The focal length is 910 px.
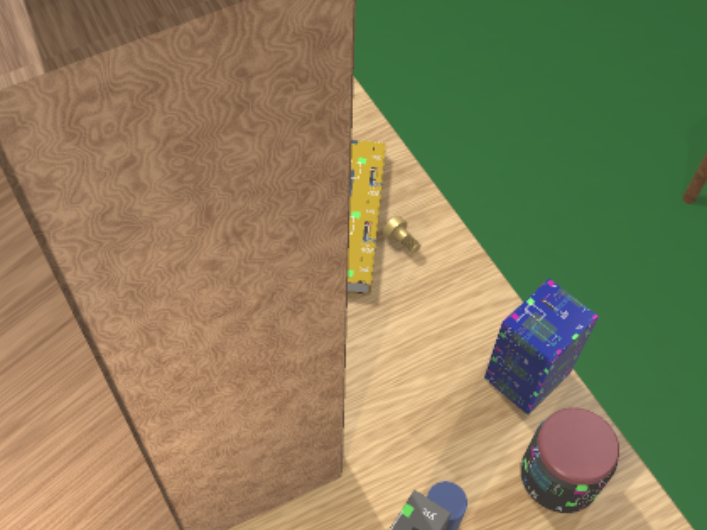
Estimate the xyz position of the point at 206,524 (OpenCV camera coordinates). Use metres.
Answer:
(-0.147, 0.259, 0.901)

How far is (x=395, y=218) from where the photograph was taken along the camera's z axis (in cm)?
112.3

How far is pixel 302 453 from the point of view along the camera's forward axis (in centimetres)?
86.7

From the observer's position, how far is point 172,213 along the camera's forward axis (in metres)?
0.48

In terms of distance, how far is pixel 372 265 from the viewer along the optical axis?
3.582ft

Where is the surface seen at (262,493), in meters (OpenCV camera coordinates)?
(-0.092, 0.228, 0.905)

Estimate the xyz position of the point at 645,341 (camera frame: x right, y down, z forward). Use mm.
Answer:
(599, 159, 1968)

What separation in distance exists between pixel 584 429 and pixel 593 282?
117.1cm

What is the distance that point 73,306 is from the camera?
0.50 metres

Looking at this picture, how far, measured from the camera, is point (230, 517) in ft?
3.01

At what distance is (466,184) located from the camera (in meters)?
2.18

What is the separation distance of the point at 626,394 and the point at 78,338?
1.57 meters

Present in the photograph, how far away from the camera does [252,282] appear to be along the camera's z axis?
1.887 ft

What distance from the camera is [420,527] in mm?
767
